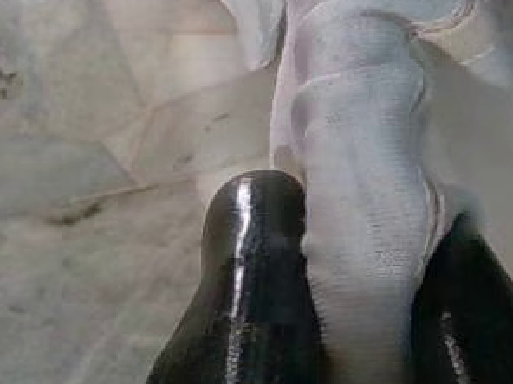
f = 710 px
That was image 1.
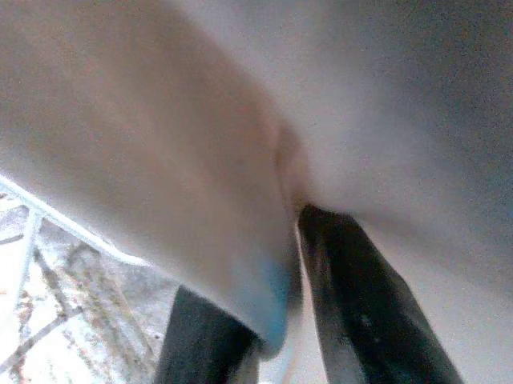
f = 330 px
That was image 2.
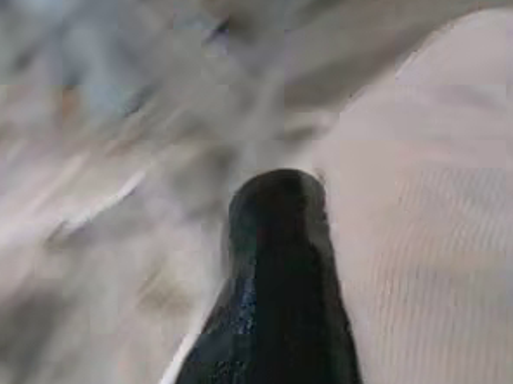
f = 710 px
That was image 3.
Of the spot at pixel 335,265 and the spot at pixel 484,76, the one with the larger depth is the spot at pixel 484,76.
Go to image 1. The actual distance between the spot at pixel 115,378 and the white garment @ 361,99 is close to 78.3 centimeters.
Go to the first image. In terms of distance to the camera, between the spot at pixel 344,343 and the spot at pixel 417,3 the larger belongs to the spot at pixel 417,3.
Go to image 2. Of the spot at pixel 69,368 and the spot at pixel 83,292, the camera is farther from the spot at pixel 83,292.
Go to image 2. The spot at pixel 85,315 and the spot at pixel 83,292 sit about 6.8 centimeters from each other.
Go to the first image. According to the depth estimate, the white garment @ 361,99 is 7.7 centimeters from the camera.
